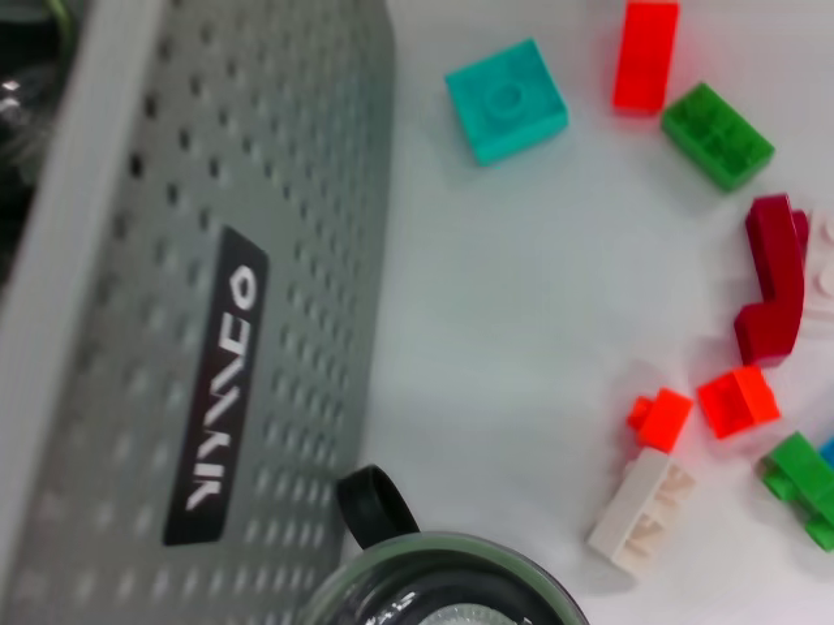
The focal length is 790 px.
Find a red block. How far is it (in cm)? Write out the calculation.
Position in the image: (647, 56)
Opposite edges: (619, 52), (672, 60)
Span in the image = √((672 - 619)² + (60 - 52)²) = 54 px
True span ≈ 1.6 cm
Depth = focal length · true span / span in the image = 790 · 1.6 / 54 = 23.4 cm
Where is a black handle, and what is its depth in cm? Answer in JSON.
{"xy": [369, 507], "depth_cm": 20.1}
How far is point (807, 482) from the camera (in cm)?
20.4
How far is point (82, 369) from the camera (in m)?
0.111
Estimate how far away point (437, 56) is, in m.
0.279
